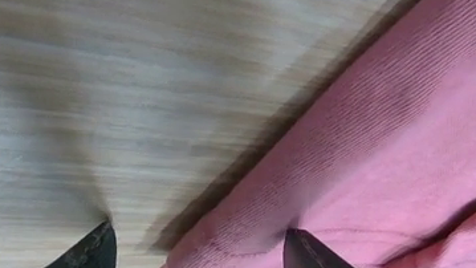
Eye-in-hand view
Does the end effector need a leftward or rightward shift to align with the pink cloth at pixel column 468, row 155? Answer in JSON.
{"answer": "right"}
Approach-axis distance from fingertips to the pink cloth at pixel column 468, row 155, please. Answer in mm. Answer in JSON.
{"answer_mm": 19}
